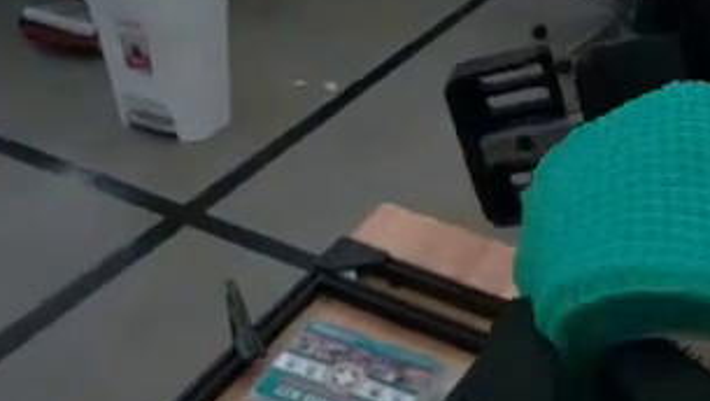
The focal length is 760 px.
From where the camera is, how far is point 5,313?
75.65 inches

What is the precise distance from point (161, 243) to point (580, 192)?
209.7 cm

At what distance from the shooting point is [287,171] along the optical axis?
2425 millimetres

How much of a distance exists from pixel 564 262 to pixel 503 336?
0.012 m

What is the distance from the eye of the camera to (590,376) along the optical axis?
0.284 feet

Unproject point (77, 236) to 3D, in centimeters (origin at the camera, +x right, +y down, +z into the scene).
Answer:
(-71.6, 9.6, 216.1)

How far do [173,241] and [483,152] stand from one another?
6.457ft

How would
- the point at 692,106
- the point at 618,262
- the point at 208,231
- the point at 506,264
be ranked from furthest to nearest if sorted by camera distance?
the point at 208,231 → the point at 506,264 → the point at 692,106 → the point at 618,262

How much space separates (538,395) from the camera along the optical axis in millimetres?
73

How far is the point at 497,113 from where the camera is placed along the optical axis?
23.9cm

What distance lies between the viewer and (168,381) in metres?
1.729

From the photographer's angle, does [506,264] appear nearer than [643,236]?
No

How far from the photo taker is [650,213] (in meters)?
0.092

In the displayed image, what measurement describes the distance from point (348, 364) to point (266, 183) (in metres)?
1.711

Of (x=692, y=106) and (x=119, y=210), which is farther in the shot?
(x=119, y=210)

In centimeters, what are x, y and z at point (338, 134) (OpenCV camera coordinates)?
(-4.4, -22.5, 262.0)

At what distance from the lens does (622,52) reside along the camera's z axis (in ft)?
0.723

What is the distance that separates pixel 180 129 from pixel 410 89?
0.858 m

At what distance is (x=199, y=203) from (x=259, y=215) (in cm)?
18.5

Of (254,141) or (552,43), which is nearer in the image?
(254,141)

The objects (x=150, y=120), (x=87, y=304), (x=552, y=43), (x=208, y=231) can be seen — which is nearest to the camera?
(x=87, y=304)

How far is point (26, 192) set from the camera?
2.326m

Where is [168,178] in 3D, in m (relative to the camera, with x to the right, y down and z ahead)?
(-0.537, -0.065, 2.382)
